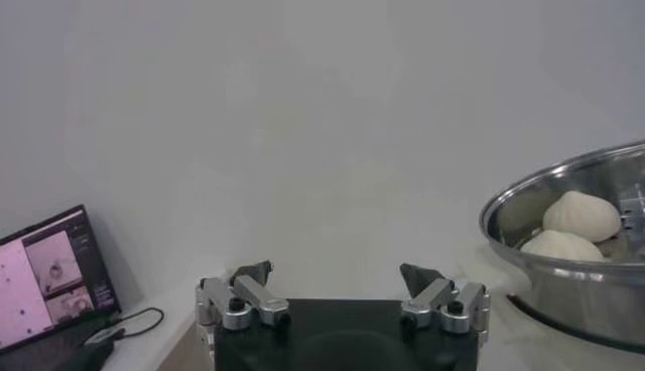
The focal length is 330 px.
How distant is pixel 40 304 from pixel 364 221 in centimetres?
75.9

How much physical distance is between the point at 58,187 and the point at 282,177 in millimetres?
522

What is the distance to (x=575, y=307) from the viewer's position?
259mm

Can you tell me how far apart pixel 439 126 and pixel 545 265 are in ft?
1.376

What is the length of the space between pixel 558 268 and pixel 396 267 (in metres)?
0.456

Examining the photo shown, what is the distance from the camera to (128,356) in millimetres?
485

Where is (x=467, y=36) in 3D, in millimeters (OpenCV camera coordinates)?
(265, -277, 610)

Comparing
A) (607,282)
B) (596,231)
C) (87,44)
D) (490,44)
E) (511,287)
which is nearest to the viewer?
(607,282)

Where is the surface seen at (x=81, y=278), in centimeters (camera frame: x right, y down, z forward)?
(-54.3, 20.5, 73.2)

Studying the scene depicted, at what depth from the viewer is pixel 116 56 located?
693mm

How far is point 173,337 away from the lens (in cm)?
49.6

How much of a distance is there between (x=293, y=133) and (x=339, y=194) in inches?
6.11

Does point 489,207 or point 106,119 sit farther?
point 106,119

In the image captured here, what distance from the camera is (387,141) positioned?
2.169 feet

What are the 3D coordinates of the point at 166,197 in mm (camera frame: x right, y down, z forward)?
(-347, 23, 728)

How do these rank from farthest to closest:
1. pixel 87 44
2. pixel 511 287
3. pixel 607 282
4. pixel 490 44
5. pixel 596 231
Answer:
pixel 87 44
pixel 490 44
pixel 596 231
pixel 511 287
pixel 607 282

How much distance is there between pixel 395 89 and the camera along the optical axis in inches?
25.28

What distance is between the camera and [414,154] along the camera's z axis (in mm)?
659

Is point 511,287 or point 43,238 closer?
point 511,287

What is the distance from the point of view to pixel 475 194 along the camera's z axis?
0.659m

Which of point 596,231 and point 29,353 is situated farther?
point 29,353

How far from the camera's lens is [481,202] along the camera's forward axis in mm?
662
